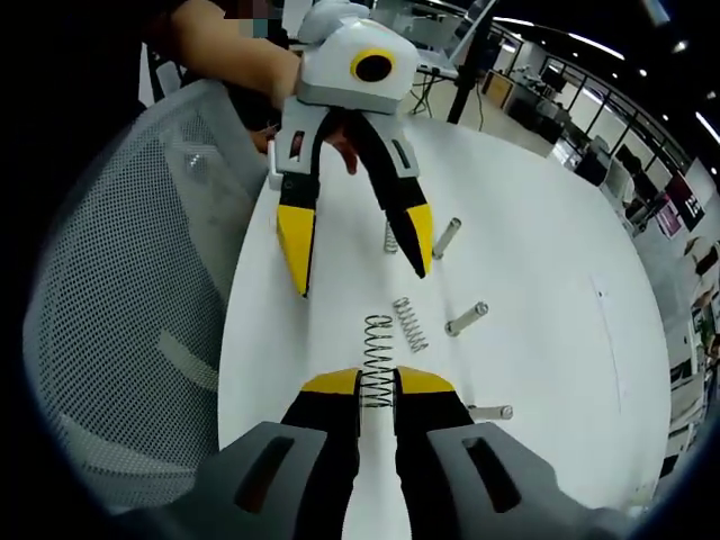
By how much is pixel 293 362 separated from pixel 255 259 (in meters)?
0.115

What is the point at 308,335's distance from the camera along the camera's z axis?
199 mm

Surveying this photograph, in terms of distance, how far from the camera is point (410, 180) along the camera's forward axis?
6.10 inches

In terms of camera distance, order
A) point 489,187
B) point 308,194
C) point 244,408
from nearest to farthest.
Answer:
point 308,194 < point 244,408 < point 489,187

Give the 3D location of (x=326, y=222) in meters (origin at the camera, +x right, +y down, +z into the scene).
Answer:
(-0.050, -0.051, 0.270)

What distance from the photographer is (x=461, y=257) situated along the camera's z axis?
274 millimetres

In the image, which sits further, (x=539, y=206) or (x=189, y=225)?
(x=539, y=206)

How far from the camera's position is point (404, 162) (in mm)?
156

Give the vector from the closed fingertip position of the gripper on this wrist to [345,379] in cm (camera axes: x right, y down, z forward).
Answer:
(-1.4, -1.3, -3.2)

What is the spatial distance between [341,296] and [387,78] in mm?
187

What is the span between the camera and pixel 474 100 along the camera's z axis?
3.210 meters

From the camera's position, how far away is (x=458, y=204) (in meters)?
0.330

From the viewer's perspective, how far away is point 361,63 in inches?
4.11

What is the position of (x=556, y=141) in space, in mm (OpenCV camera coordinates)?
(3696, -2488, 3138)

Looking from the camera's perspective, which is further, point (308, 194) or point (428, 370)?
point (428, 370)

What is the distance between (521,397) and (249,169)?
17.15 inches

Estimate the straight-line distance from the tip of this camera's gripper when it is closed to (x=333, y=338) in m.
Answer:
0.084

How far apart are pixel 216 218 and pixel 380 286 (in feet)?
0.649

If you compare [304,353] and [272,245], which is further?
[272,245]

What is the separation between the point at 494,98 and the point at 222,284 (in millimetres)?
5290

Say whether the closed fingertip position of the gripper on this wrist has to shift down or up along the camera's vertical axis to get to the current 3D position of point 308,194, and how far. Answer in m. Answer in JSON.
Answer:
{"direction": "up", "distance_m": 0.102}

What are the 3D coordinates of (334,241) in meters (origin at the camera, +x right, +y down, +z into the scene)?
(-0.038, -0.028, 0.257)

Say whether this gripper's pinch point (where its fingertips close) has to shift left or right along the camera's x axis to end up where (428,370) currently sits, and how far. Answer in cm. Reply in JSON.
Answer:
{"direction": "right", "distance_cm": 4.8}

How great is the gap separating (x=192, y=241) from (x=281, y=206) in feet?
0.486

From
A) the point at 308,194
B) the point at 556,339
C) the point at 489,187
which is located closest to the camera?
the point at 308,194

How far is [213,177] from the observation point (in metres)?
0.216

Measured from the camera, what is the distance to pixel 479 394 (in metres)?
0.188
